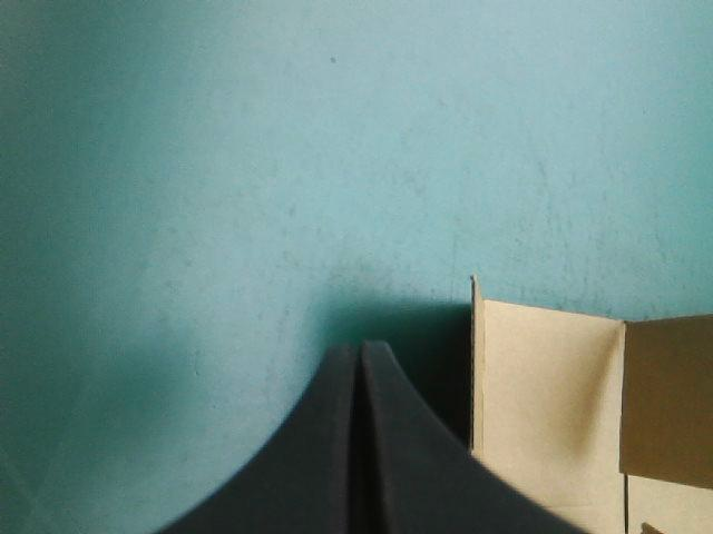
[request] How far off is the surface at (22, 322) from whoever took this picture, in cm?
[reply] roughly 20.3 cm
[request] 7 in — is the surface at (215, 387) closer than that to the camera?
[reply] no
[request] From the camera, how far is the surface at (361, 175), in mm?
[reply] roughly 277 mm
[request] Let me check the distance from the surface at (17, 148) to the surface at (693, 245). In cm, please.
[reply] roughly 40.6 cm
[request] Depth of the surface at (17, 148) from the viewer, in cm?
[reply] roughly 21.2 cm
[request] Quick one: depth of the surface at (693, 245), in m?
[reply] roughly 0.386 m
